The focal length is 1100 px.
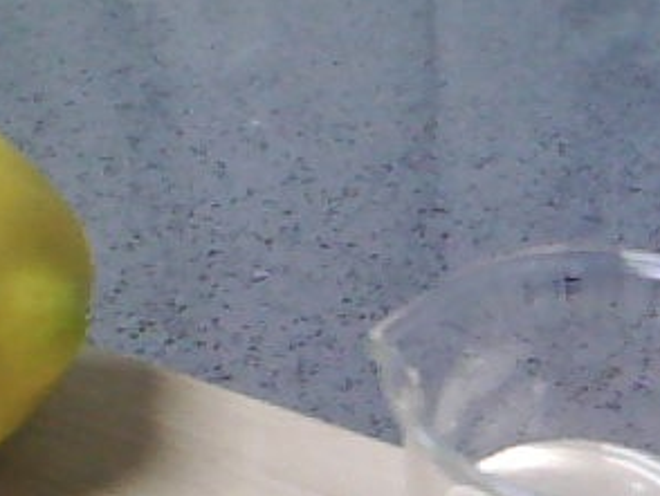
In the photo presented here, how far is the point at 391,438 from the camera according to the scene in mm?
229

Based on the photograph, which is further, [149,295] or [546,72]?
[546,72]

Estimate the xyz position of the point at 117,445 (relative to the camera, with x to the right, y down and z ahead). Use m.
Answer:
(-0.037, 0.035, 0.203)

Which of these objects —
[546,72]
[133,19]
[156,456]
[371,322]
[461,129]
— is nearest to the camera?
[156,456]

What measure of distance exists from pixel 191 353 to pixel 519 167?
129 millimetres

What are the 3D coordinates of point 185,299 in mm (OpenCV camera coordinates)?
(-35, 13, 280)

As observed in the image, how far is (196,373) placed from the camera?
25.2cm

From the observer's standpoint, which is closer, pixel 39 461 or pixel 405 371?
pixel 405 371

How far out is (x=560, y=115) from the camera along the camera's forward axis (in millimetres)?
372

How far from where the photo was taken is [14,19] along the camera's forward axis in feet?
1.530

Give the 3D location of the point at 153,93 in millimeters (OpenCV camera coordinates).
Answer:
(-60, -53, 397)

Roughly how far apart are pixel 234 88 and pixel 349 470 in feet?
0.755

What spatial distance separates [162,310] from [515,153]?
131mm

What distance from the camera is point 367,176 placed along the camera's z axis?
1.103 feet

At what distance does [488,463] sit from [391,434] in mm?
103

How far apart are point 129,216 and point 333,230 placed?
0.057 metres

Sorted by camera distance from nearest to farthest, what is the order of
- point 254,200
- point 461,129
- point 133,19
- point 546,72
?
point 254,200 < point 461,129 < point 546,72 < point 133,19

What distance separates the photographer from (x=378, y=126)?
36.7 centimetres

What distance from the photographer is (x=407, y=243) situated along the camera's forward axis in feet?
0.985

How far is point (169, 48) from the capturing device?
435 millimetres

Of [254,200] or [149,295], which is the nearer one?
[149,295]

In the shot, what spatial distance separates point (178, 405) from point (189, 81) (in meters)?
0.213

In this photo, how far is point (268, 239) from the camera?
304mm
